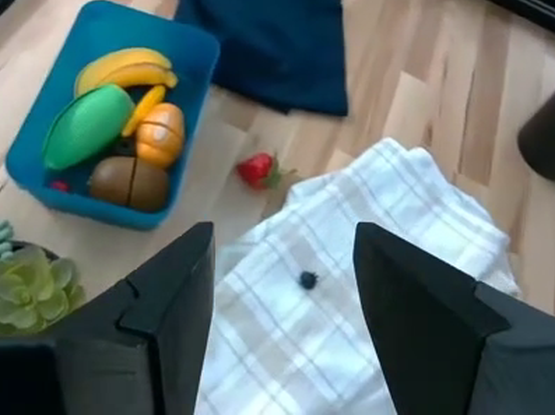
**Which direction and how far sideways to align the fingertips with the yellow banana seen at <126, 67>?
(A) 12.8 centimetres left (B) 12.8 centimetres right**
(A)

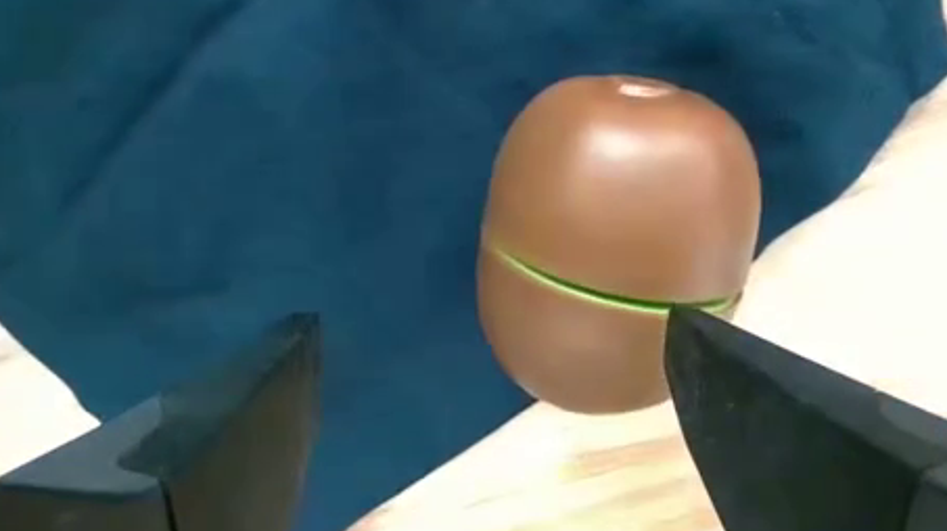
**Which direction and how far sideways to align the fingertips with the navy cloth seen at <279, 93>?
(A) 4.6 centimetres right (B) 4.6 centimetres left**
(B)

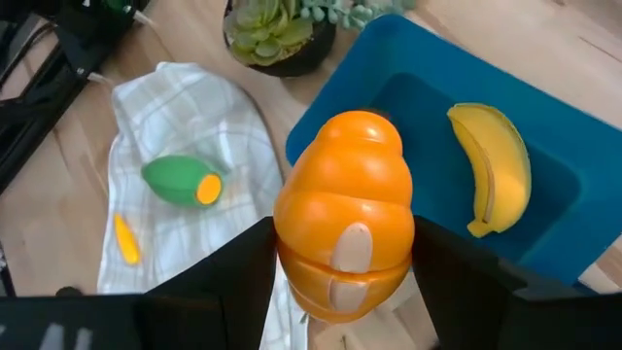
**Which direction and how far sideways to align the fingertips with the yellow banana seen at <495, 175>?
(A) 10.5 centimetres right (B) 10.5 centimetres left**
(A)

